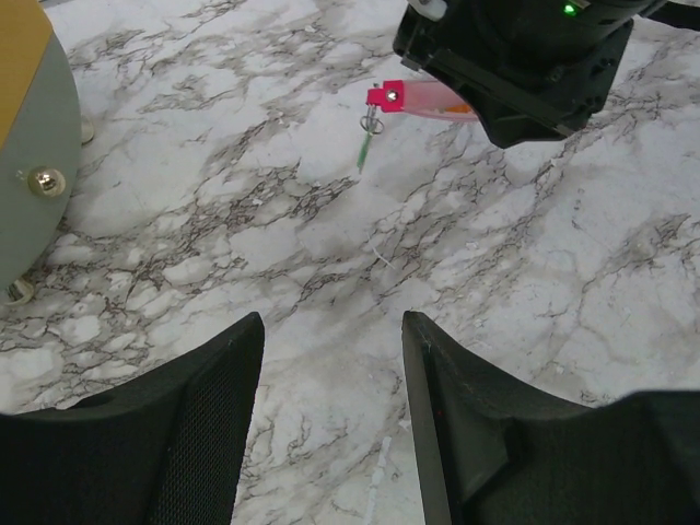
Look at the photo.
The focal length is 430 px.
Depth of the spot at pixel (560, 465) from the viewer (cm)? Maybe 4.6 cm.
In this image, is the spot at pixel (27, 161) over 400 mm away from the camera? no
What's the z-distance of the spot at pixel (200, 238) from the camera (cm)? That's 36.7 cm.
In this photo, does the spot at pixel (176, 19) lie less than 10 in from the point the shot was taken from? no
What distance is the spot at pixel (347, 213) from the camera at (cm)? 37.9 cm.
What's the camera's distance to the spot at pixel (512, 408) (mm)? That's 67 mm.
